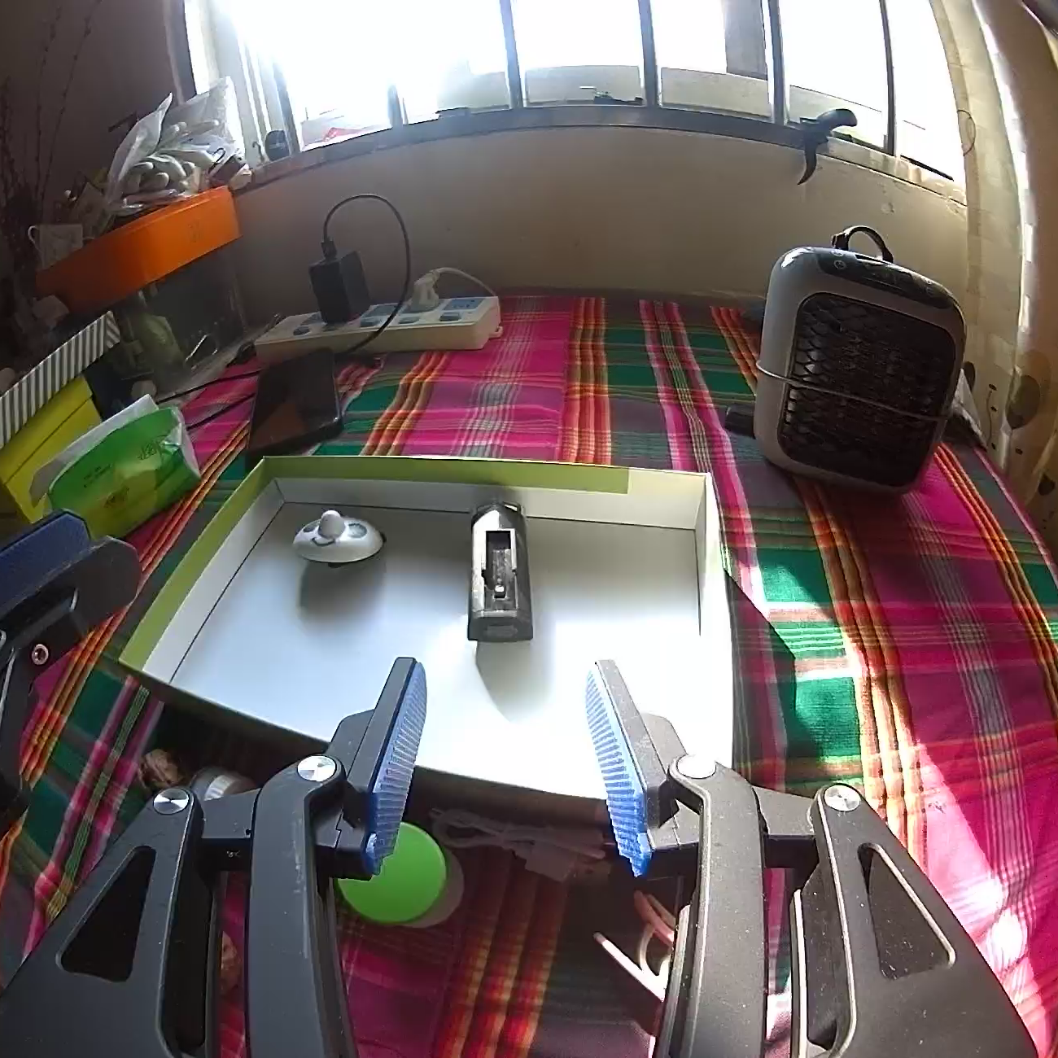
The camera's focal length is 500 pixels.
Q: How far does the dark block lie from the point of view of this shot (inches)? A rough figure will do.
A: Its depth is about 8 in.
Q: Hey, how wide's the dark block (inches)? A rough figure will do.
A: About 1 in, judging by the image.
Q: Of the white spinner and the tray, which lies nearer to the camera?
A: That's the tray.
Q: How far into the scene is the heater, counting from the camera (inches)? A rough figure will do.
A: Looks like 8 in.
